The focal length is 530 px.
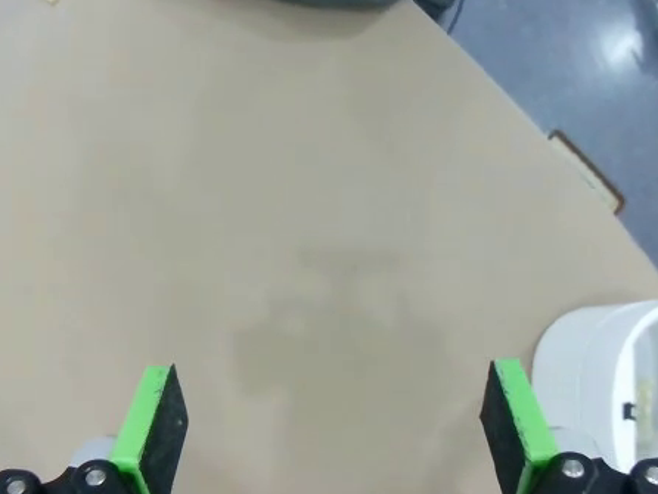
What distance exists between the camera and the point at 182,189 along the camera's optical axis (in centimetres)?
42.9

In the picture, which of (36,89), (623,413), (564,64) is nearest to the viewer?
(623,413)

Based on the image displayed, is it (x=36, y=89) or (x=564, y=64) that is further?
(x=564, y=64)

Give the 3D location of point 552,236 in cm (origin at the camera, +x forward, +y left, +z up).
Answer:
(43.2, -19.1, 0.8)

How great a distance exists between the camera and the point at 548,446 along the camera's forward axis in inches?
3.86

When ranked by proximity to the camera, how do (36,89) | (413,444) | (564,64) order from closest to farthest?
(413,444) < (36,89) < (564,64)

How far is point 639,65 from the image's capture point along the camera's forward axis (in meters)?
1.41

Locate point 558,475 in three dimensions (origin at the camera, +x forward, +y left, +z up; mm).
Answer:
(87, -42, -43)

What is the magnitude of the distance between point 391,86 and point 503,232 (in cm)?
15.7

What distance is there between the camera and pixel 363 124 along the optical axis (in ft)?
1.44

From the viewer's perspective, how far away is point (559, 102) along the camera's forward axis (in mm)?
1383

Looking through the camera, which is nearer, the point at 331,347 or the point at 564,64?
the point at 331,347

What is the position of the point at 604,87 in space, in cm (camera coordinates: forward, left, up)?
(139.3, -81.5, 46.8)

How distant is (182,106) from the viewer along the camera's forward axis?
1.435 feet

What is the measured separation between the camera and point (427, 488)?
15.94 inches

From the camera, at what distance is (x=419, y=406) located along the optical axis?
0.41 m

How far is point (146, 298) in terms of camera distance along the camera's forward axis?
0.42 metres

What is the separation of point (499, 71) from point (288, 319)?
121.9 centimetres

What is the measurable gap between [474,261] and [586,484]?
0.35 m

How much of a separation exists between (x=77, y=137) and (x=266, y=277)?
211mm

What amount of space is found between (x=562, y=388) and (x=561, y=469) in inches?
11.67

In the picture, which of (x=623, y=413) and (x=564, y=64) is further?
(x=564, y=64)
